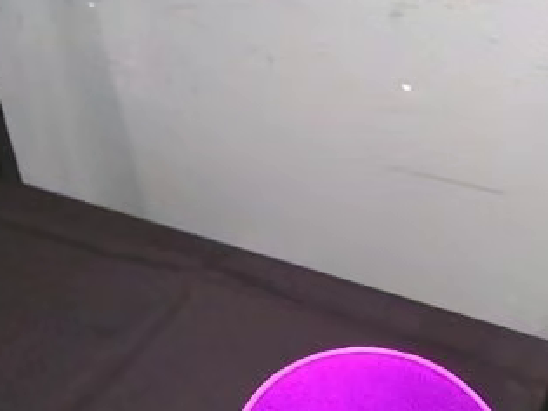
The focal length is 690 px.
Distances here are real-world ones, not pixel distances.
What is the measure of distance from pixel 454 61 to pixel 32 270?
1.352 feet

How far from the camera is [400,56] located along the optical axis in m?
0.674

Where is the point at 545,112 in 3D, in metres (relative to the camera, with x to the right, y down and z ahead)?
(0.246, -0.084, 0.621)

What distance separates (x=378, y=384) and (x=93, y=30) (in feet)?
2.601

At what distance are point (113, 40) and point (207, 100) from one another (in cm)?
14.0

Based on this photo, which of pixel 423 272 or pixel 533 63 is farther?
pixel 423 272

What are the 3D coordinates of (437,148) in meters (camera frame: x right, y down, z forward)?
(0.165, -0.056, 0.696)

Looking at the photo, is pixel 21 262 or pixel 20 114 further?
pixel 20 114

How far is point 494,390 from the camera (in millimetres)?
388

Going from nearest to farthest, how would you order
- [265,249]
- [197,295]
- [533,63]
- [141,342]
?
[141,342] < [197,295] < [533,63] < [265,249]

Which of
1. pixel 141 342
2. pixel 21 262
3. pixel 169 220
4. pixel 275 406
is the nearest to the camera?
pixel 275 406

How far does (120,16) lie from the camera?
839mm

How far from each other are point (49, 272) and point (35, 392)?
123 millimetres

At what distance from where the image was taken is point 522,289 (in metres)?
0.714

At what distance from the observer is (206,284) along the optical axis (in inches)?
19.16

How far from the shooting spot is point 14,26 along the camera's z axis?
94.2cm

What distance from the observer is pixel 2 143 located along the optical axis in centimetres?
83.7

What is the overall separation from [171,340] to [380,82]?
374mm

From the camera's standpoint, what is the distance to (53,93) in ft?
3.157

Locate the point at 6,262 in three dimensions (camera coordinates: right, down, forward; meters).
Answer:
(-0.200, 0.044, 0.523)

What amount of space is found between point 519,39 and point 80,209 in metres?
0.403

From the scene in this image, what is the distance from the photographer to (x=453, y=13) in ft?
2.064
